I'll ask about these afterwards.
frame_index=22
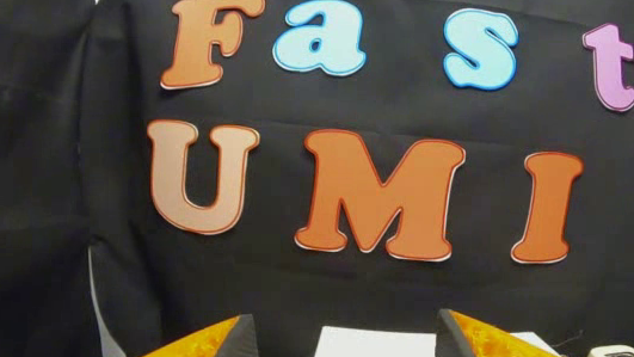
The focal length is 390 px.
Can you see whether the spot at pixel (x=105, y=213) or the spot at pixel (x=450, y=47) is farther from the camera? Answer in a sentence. Looking at the spot at pixel (x=105, y=213) and the spot at pixel (x=450, y=47), the one further back is the spot at pixel (x=105, y=213).
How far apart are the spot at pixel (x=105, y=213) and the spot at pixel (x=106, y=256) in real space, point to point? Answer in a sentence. The straight-line distance between the spot at pixel (x=105, y=213) and the spot at pixel (x=106, y=256) is 148 mm.
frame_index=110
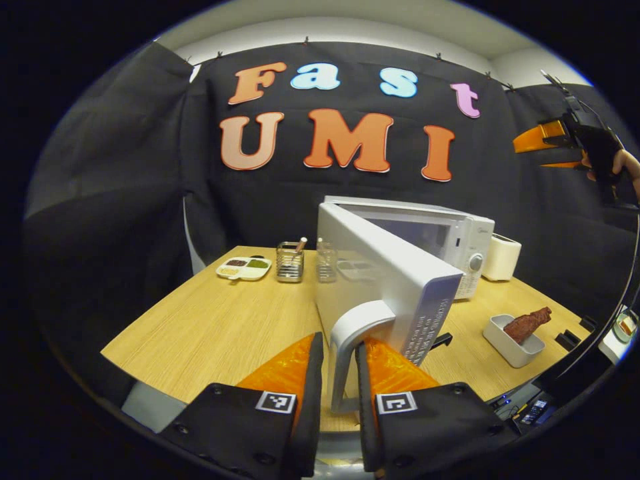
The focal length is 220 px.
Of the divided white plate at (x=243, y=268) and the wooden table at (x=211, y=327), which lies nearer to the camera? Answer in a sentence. Looking at the divided white plate at (x=243, y=268) and the wooden table at (x=211, y=327), what sits nearer the lens is the wooden table.
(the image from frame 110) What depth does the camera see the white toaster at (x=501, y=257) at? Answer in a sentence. The white toaster at (x=501, y=257) is at a depth of 535 mm.
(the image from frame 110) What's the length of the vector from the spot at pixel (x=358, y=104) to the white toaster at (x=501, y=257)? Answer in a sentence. distance from the spot at pixel (x=358, y=104) to the white toaster at (x=501, y=257) is roughly 902 mm
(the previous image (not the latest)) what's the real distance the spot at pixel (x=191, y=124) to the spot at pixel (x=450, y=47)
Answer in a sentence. The distance of the spot at pixel (x=191, y=124) from the spot at pixel (x=450, y=47) is about 678 mm.
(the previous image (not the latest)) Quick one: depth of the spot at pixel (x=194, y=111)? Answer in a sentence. The spot at pixel (x=194, y=111) is at a depth of 924 mm.
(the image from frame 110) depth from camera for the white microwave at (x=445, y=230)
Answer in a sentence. In camera coordinates, the white microwave at (x=445, y=230) has a depth of 462 mm.
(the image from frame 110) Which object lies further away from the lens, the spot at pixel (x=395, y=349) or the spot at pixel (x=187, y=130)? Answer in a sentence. Seen from the camera, of the spot at pixel (x=395, y=349) and the spot at pixel (x=187, y=130) the further one is the spot at pixel (x=187, y=130).
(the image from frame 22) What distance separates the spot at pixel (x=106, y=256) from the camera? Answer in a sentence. The range from the camera to the spot at pixel (x=106, y=256) is 1004 mm.
